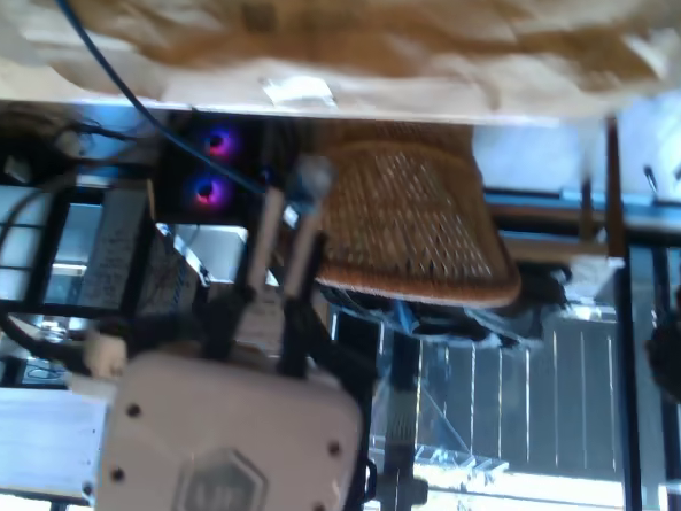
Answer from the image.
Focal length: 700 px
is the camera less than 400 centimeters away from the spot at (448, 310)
yes
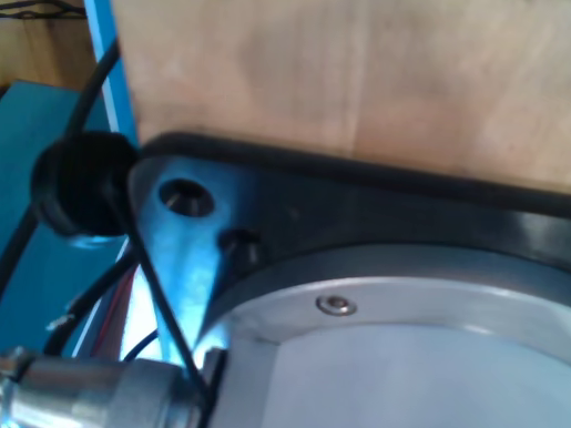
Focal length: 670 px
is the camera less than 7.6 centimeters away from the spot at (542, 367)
no
